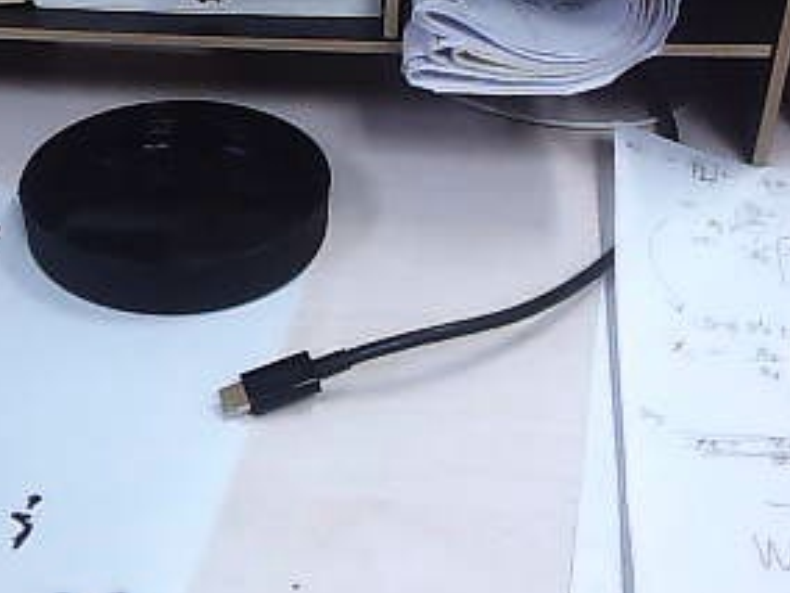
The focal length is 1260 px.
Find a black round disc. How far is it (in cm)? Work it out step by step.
Location: (159, 207)
Edges: (23, 207), (326, 207)
Size in the image = 326 - 23 = 303 px
Real size ~ 9.5 cm
Depth = focal length * real size / size in the image = 1260 * 9.5 / 303 = 39.5 cm
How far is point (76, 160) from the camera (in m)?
0.421
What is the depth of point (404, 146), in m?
0.452
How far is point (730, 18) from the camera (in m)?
0.426
